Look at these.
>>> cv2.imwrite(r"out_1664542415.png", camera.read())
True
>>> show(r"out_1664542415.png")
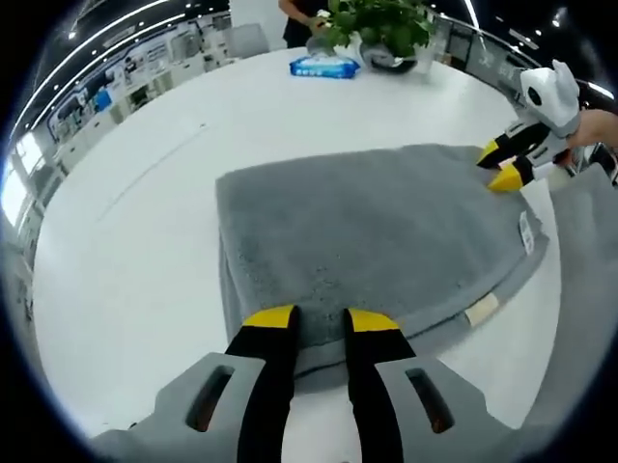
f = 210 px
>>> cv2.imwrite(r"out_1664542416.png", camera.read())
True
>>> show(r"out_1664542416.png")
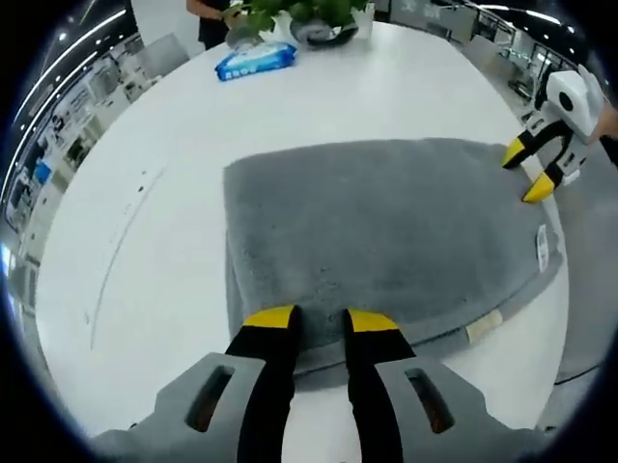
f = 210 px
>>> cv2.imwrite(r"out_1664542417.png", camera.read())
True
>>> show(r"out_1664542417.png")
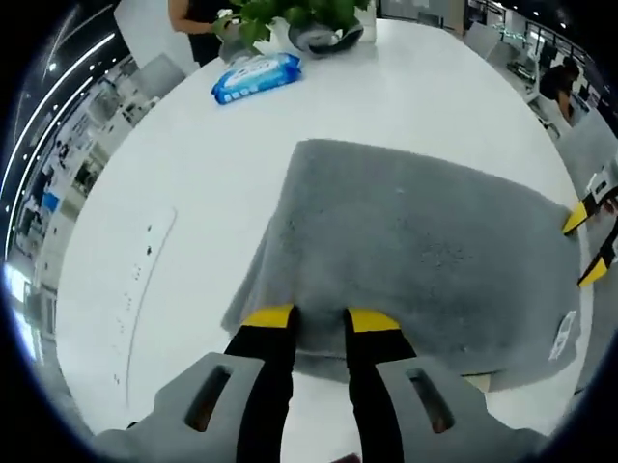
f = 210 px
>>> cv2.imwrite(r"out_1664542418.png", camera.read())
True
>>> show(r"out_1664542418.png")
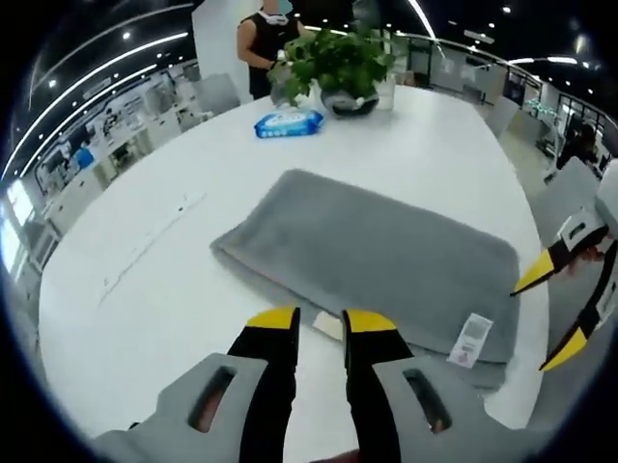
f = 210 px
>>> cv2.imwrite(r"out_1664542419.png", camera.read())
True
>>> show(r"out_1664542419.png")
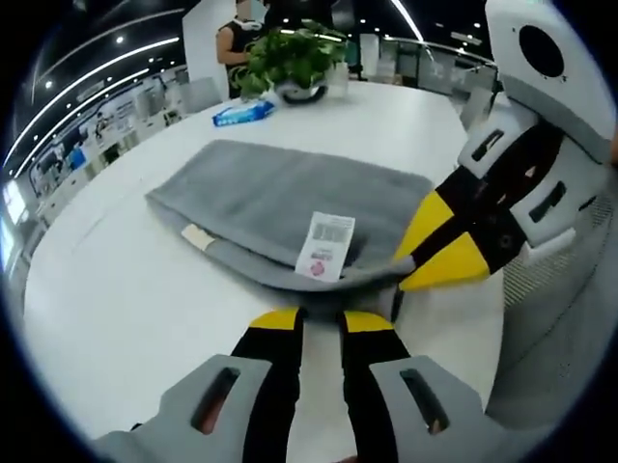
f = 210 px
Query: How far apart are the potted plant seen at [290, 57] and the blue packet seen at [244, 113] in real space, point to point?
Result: 22.1 cm.
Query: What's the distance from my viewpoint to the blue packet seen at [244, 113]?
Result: 47.9 cm.
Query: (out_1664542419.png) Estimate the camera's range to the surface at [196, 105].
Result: 173.2 cm.
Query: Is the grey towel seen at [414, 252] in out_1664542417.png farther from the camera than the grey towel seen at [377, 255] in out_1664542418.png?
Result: No.
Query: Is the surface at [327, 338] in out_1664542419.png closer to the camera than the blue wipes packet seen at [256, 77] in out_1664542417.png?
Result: Yes.
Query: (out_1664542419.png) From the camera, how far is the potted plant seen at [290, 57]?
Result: 44.8 cm.
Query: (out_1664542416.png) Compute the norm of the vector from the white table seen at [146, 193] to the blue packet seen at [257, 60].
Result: 32.1 cm.
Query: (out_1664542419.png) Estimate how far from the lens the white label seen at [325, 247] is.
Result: 14.2 cm.
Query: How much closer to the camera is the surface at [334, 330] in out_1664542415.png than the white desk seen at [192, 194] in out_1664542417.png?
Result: 10.1 cm.
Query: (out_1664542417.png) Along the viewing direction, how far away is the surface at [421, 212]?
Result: 13.4 cm.
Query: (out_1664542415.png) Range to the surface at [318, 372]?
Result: 9.9 cm.
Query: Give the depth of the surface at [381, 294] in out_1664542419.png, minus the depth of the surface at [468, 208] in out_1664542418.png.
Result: -13.2 cm.
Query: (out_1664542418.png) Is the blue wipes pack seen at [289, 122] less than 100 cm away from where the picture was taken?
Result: Yes.
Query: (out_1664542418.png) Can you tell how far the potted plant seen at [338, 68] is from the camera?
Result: 42.3 cm.
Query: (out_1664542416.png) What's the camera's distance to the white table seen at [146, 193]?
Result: 18.5 cm.
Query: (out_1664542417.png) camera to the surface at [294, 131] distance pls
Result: 22.4 cm.
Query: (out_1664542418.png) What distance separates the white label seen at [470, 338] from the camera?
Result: 11.7 cm.
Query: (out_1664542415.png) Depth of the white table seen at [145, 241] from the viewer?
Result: 15.3 cm.
